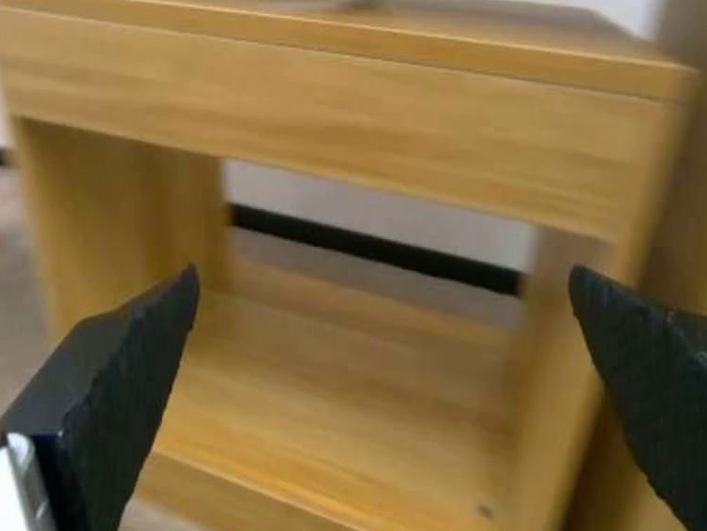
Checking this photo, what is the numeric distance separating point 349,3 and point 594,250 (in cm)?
24.7

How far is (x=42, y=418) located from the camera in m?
0.071

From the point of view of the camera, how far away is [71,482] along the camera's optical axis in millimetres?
69

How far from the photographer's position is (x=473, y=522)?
20.26 inches

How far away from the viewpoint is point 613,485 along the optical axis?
17.87 inches

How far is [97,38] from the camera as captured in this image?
39.2 cm

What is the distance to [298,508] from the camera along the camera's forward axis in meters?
0.521

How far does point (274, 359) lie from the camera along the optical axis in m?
0.703

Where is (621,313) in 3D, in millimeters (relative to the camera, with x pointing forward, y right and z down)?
(104, 61, 8)

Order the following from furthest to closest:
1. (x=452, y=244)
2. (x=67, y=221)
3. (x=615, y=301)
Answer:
(x=452, y=244)
(x=67, y=221)
(x=615, y=301)

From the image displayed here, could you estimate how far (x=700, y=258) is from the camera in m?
0.354

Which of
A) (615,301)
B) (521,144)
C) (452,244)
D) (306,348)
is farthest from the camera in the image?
(452,244)

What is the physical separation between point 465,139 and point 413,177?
0.045 m

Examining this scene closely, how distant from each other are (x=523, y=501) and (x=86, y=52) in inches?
20.93

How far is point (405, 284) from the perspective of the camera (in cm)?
107.9

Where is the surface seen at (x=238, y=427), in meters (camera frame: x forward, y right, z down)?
(0.599, -0.153, 0.163)

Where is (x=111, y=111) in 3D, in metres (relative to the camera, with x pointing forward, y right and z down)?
(0.412, -0.221, -0.105)

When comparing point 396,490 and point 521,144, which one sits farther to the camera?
point 396,490

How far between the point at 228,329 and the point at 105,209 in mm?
240

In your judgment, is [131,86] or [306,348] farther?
[306,348]

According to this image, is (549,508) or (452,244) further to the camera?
(452,244)

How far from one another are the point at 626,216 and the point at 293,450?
1.396 ft

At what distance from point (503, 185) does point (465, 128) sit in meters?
0.042
